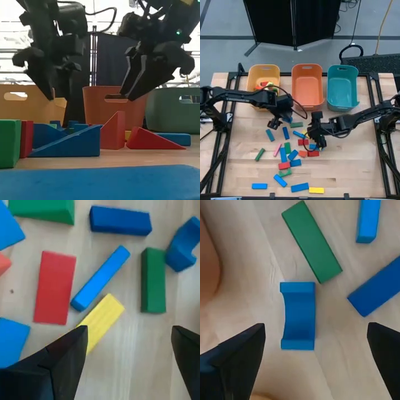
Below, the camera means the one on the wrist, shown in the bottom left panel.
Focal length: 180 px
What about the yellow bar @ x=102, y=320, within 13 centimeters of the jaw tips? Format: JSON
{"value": true}
